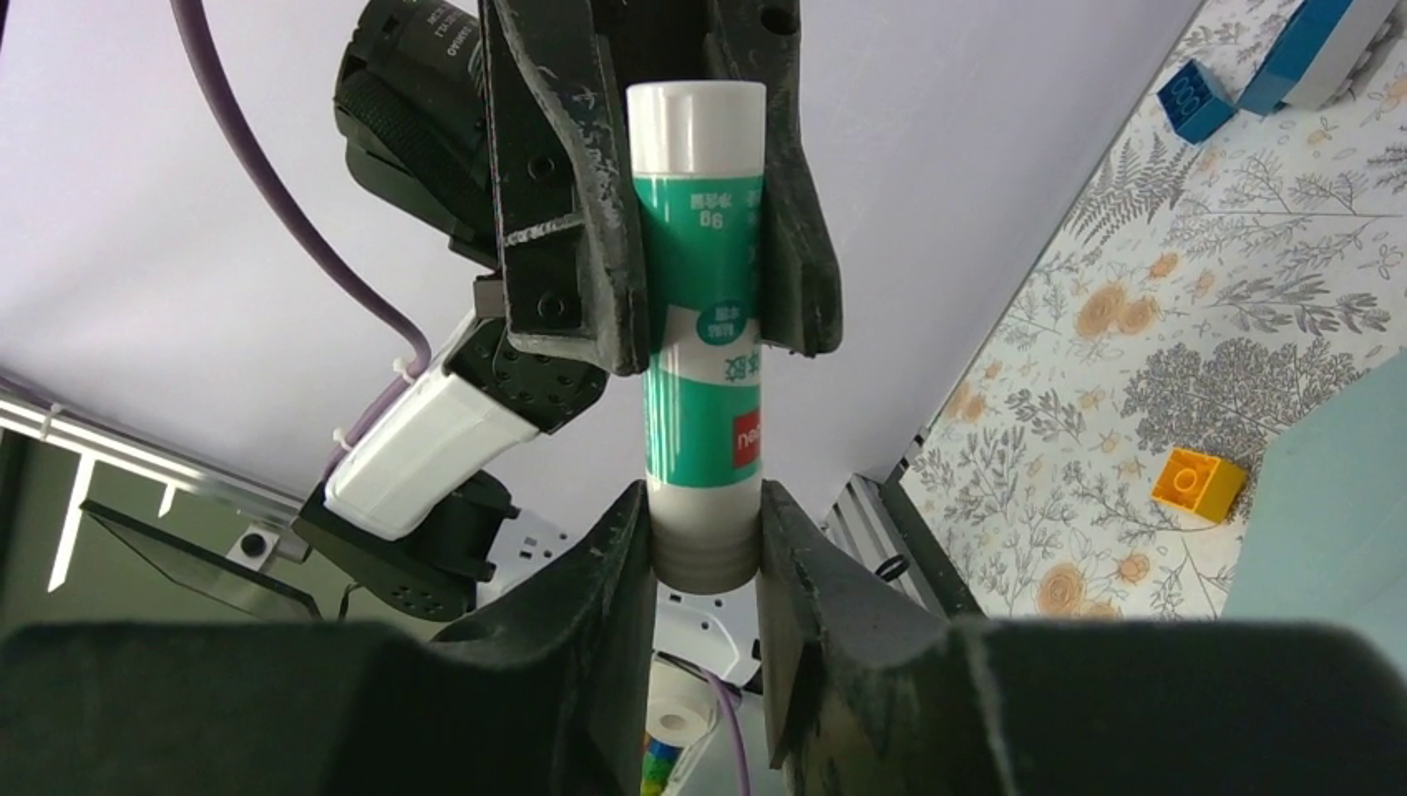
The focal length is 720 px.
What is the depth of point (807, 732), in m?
0.073
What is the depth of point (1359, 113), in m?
0.405
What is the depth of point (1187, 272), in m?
0.475
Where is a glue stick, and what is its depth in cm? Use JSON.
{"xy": [701, 116], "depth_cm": 9.8}
